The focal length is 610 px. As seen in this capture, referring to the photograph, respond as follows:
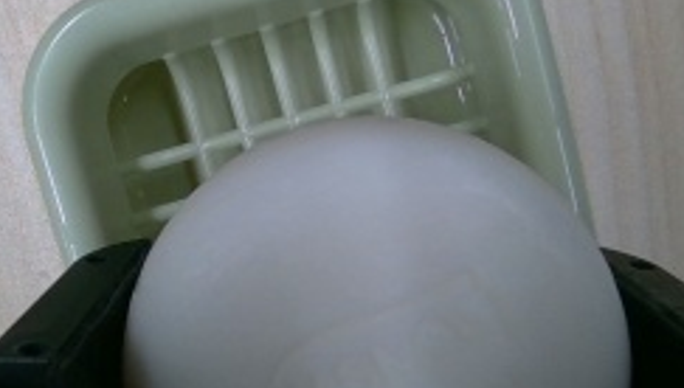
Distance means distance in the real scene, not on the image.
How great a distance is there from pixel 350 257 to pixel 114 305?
0.030 m

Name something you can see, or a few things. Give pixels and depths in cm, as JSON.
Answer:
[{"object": "pale green soap dish", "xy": [97, 66], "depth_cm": 9.6}, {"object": "white rounded soap bar", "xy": [372, 347], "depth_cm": 6.2}]

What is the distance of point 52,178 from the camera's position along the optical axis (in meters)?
0.095

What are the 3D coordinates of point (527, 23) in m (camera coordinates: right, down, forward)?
(0.028, -0.026, 0.098)

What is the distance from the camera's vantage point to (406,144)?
0.220 feet

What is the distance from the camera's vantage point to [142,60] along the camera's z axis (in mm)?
102

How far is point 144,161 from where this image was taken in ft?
0.363

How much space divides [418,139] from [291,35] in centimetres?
5.2

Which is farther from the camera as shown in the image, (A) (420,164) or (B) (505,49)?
(B) (505,49)

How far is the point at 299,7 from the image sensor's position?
0.102 meters

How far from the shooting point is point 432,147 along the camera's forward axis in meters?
0.067

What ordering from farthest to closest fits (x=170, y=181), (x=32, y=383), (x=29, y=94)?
(x=170, y=181) → (x=29, y=94) → (x=32, y=383)

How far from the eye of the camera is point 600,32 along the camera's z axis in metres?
0.133

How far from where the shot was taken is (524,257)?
6.6 centimetres

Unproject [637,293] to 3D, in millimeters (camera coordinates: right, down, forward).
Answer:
(37, 13, 80)

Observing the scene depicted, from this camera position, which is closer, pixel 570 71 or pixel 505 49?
pixel 505 49

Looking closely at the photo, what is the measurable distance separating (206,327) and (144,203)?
5.3 centimetres
